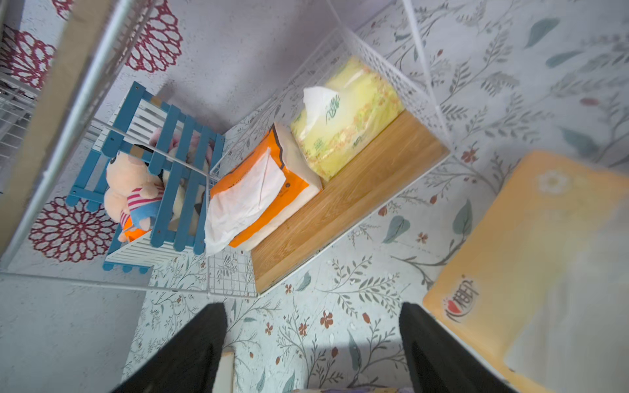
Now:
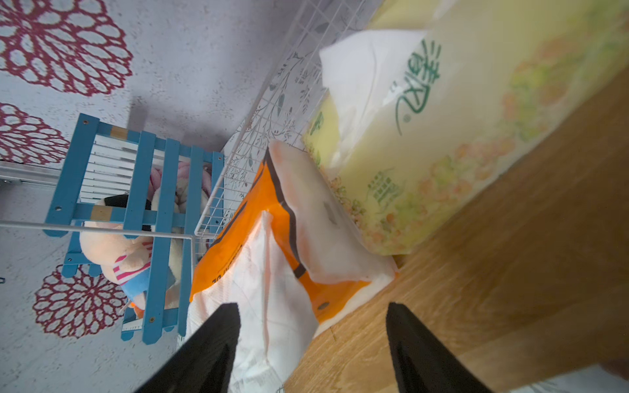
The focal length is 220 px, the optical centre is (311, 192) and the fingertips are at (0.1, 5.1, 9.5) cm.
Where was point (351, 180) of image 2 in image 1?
[307, 141]
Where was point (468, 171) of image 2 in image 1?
[344, 139]
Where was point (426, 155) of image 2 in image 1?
[332, 132]
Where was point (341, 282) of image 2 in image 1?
[296, 175]
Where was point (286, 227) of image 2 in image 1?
[278, 153]
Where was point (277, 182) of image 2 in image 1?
[276, 136]
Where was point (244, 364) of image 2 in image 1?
[245, 214]
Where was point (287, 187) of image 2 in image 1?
[281, 139]
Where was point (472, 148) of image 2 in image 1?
[344, 130]
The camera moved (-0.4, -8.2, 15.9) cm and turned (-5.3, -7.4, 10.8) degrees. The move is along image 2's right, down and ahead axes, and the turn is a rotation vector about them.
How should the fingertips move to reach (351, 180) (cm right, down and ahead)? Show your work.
In image 1: (307, 141)
Lens distortion: small, but non-square pixels can throw off triangulation
Estimated depth ≈ 11.7 cm
Right of the camera = (x - centre x) × depth / focal length = (351 - 311) × 11.7 / 220 = 2.1 cm
Down from the camera = (y - centre y) × depth / focal length = (180 - 192) × 11.7 / 220 = -0.6 cm
From the fingertips = (right, down, depth) - fingertips = (2.1, -0.6, 11.7) - (0.1, 5.1, 9.5) = (2.0, -5.7, 2.2) cm
Would the fingertips close on that exact spot? no
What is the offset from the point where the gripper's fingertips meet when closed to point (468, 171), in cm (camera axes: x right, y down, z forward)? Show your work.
In image 1: (344, 139)
Lens distortion: small
With the camera's turn undone = (344, 139) rotated by (5.3, 7.4, -10.8) degrees = (362, 107)
Shift in x = 362 - 468 = -106 px
Pixels from centre = 362 - 311 = 51 px
Depth = (focal length × move right - pixels from centre × move ahead) / shift = (220 × (-0.4) - 51 × 15.9) / (-106) = (-88 - 810.9) / (-106) = -898.9 / (-106) = 8.5 cm
Right of the camera = (x - centre x) × depth / focal length = (468 - 311) × 8.5 / 220 = 6.1 cm
Down from the camera = (y - centre y) × depth / focal length = (171 - 192) × 8.5 / 220 = -0.8 cm
From the fingertips = (right, down, depth) - fingertips = (6.1, -0.8, 8.5) - (0.1, 5.1, 9.5) = (6.0, -5.9, -1.0) cm
Would the fingertips close on that exact spot? no
